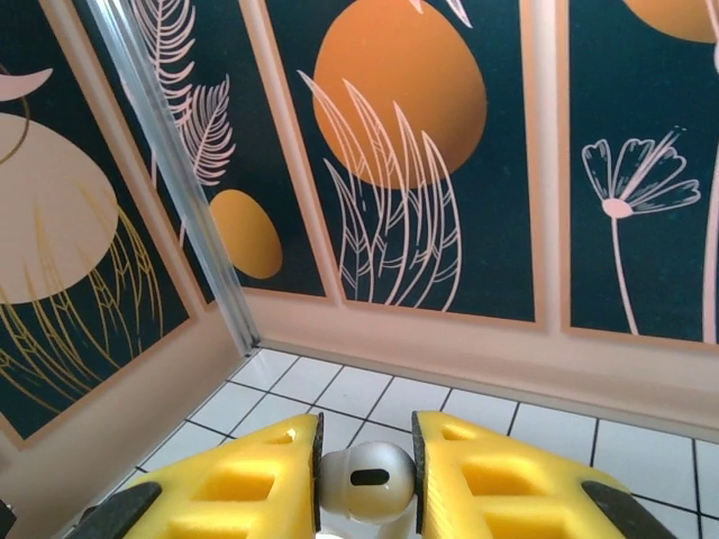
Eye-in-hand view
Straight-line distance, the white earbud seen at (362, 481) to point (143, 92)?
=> 79.3 centimetres
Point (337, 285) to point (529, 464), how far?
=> 68.7 centimetres
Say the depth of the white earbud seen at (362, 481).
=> 8.8 centimetres
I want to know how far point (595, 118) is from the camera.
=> 44.0 centimetres
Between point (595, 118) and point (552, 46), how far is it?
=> 8.3 centimetres
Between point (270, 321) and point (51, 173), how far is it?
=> 45.0 centimetres
